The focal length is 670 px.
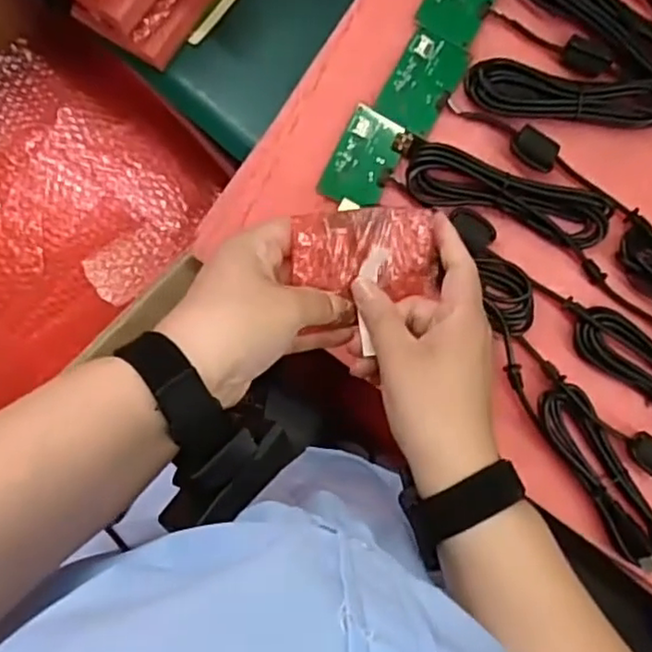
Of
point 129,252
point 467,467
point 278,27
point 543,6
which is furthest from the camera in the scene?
point 129,252

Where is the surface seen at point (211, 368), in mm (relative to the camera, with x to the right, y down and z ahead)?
(-54, 20, 311)

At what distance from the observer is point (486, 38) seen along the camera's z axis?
478mm

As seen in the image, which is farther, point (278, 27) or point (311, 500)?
point (278, 27)

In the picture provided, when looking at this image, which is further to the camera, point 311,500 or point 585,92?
point 585,92

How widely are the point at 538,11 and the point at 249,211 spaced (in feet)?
0.824

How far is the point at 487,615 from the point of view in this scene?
33.4cm

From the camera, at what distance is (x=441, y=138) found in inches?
18.85

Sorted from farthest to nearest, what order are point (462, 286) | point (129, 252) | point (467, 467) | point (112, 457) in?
point (129, 252) → point (462, 286) → point (467, 467) → point (112, 457)

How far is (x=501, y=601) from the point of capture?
332mm

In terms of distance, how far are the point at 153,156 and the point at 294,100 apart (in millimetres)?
255

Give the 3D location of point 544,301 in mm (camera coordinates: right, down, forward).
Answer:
(160, -18, 487)

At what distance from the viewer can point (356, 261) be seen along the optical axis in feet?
1.278

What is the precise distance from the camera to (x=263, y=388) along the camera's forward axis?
129.0cm

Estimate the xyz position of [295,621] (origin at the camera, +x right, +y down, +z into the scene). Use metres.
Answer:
(-0.008, 0.083, 0.186)

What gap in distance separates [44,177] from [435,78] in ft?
1.344

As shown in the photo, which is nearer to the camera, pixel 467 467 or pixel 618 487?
pixel 467 467

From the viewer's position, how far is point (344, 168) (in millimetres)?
490

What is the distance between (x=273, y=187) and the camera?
49.7cm

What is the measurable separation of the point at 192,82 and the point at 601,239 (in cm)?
36.6

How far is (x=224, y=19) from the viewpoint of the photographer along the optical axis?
584 millimetres

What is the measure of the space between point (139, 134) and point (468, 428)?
0.509 m

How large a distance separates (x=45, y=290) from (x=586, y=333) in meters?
0.505
